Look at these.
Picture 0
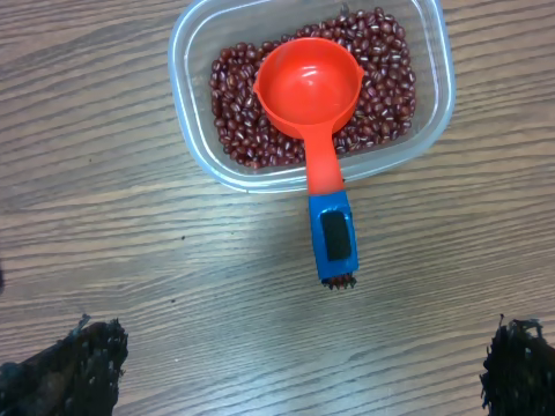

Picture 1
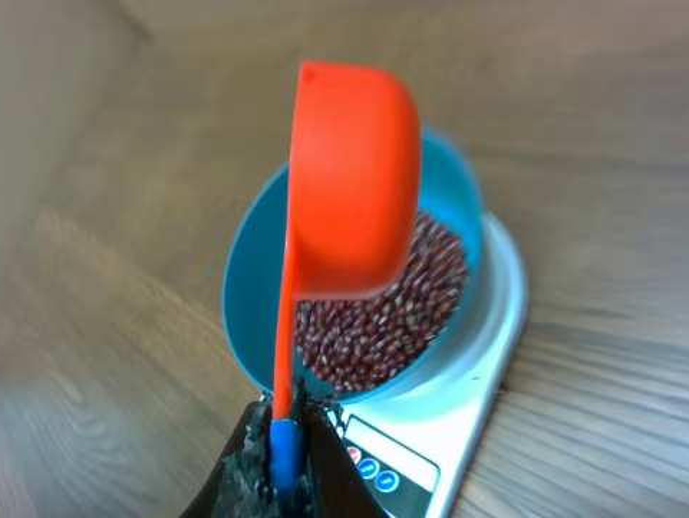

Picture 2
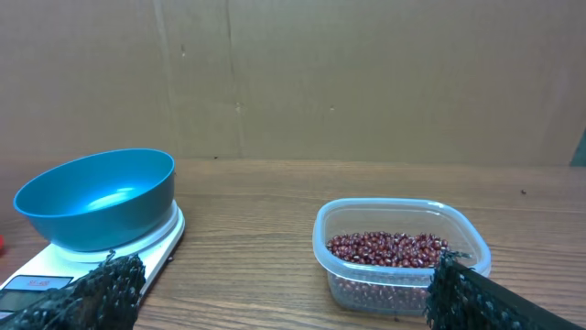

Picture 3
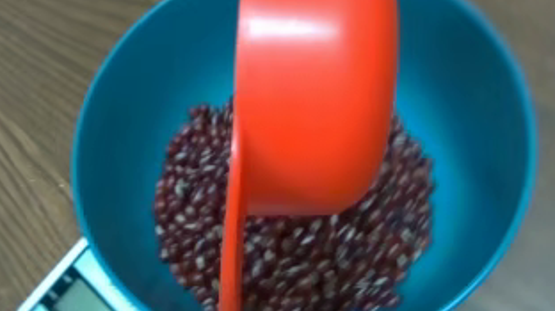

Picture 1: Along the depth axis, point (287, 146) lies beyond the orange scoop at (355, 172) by 39.0 centimetres.
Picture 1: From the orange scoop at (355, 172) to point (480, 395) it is 20.8 centimetres.
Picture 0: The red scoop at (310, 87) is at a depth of 24.9 centimetres.
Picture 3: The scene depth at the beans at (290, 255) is 23.6 centimetres.
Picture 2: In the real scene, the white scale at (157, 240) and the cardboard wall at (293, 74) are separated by 37.2 centimetres, point to point.
